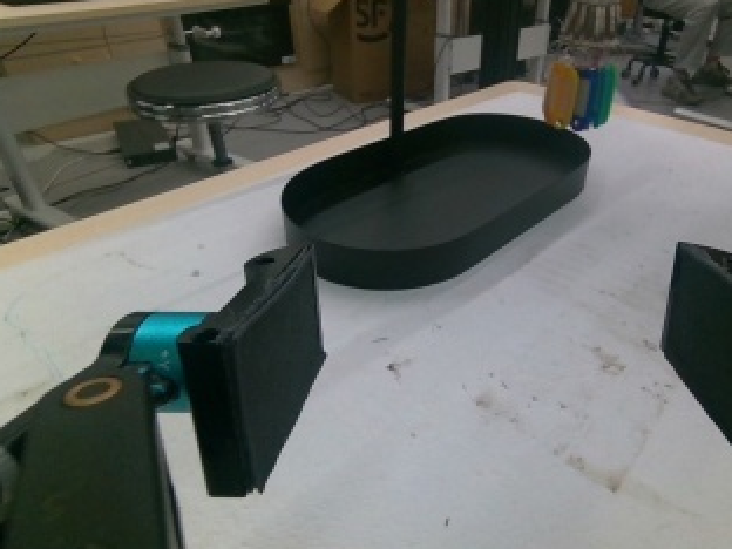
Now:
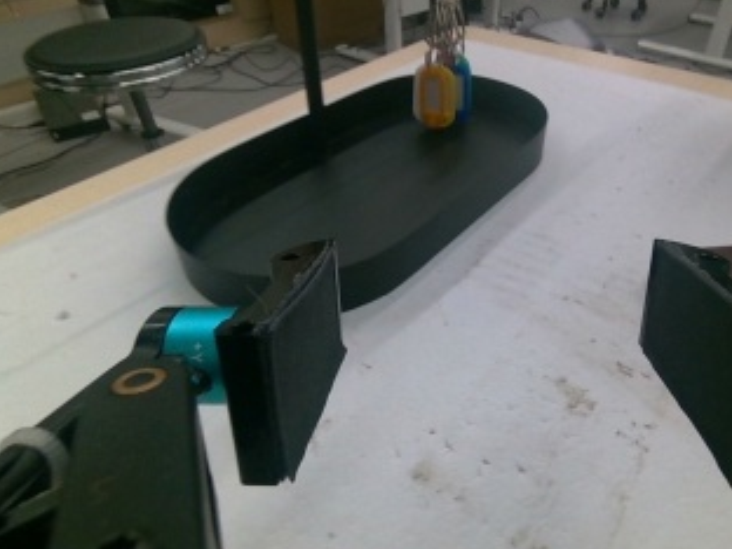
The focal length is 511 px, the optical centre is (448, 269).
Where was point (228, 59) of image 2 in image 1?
[287, 104]
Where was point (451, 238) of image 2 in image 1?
[507, 240]
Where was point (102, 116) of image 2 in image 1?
[171, 147]
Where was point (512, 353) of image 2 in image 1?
[557, 326]
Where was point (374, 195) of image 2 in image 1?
[441, 205]
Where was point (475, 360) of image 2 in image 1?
[526, 328]
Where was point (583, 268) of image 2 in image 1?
[617, 271]
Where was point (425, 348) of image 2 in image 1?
[485, 317]
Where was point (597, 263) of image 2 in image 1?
[629, 268]
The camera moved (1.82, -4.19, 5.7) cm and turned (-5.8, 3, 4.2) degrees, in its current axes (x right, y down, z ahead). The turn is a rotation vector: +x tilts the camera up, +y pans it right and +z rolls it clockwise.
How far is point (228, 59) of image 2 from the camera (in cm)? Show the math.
Match in image 1: (287, 104)
Lens distortion: small
Without the rotation = (287, 104) rotated by (5.8, -3, -4.2) degrees = (236, 55)
Parallax in x = 236 - 228 = 8 px, too small to triangulate
Estimated depth ~ 235.8 cm
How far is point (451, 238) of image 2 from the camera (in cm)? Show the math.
Match in image 1: (507, 240)
Lens distortion: small
Without the rotation = (507, 240) rotated by (5.8, -3, -4.2) degrees = (476, 185)
Parallax in y = 185 - 238 = -53 px
Pixels from centre = 185 - 269 = -84 px
Depth = (focal length * move down - pixels from centre * move ahead) / parallax = (511 * (-4.19) - (-84) * 5.7) / (-53) = (-2141.09 - (-478.8)) / (-53) = -1662.29 / (-53) = 31.4 cm
